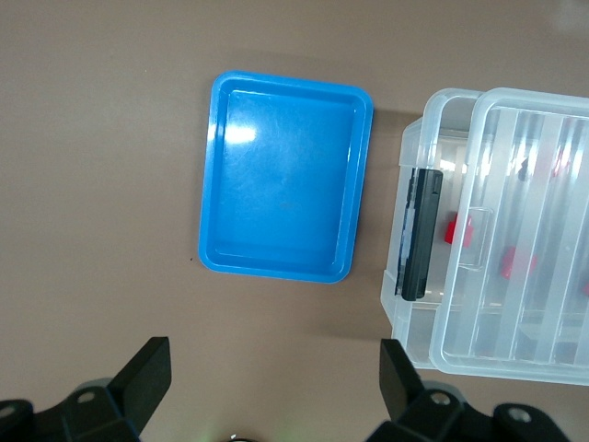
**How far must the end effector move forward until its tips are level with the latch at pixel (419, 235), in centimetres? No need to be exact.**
31cm

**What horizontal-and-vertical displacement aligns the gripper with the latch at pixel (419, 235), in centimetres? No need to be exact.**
17cm right / 2cm up

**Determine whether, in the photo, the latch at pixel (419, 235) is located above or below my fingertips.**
above

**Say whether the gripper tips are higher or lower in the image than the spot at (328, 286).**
lower

